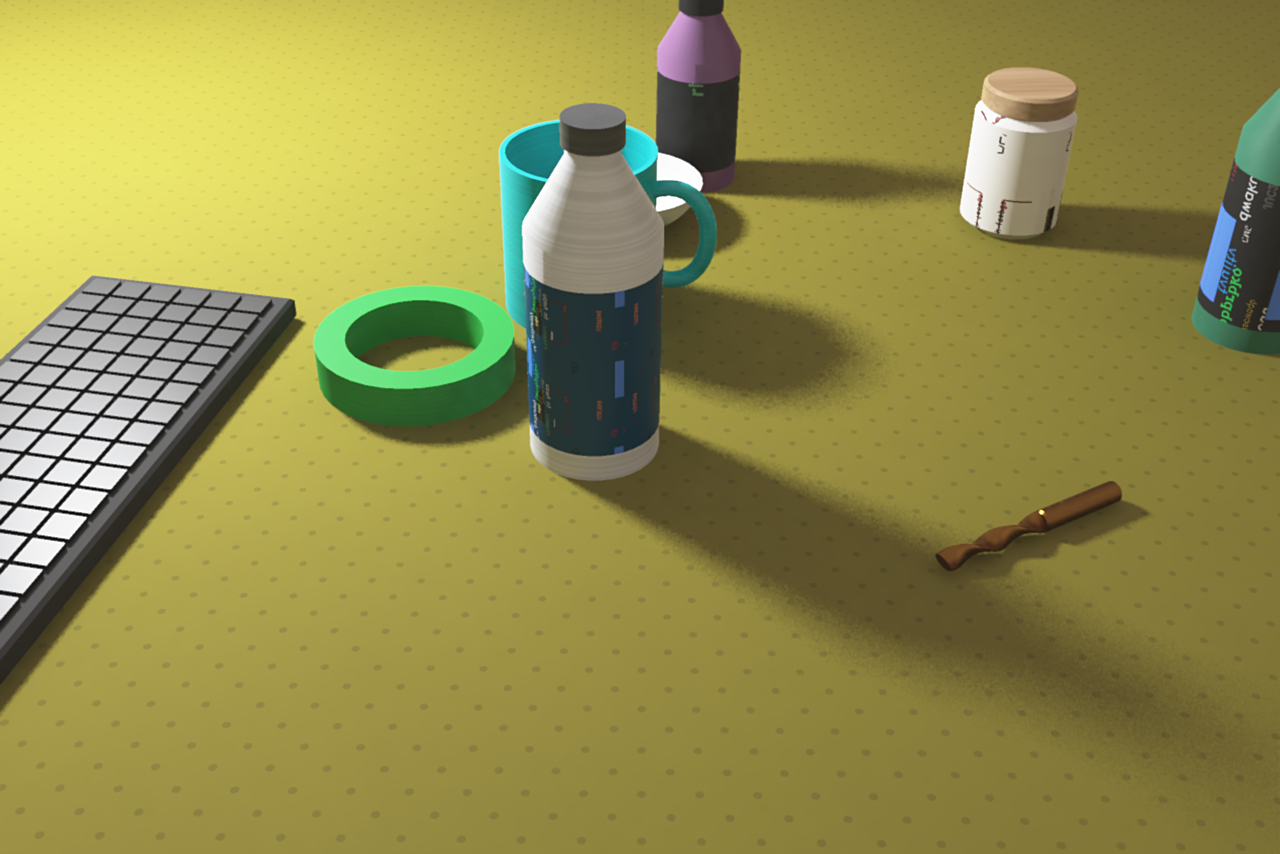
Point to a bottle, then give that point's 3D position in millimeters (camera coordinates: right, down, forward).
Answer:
(593, 306), at (-21, -56, 658)

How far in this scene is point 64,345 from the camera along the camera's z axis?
30.83 inches

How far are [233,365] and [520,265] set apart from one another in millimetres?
169

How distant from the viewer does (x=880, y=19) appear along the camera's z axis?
129.3 centimetres

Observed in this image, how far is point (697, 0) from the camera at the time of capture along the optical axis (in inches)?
36.51

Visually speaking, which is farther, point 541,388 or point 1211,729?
point 541,388

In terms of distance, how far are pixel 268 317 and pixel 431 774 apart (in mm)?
352

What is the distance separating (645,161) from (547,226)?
0.640ft

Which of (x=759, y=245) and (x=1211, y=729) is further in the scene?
(x=759, y=245)

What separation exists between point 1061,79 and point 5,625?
0.691m

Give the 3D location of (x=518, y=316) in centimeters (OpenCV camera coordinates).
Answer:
(-7.1, -6.5, 83.7)

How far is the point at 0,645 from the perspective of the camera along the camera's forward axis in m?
0.593

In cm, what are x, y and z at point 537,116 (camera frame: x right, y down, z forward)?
(-7.9, -23.9, 109.8)

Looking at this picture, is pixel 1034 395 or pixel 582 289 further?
pixel 1034 395

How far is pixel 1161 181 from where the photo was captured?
3.333 feet

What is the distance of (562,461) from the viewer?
2.342 ft

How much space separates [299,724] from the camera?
0.578 m

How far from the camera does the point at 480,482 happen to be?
71.3 cm
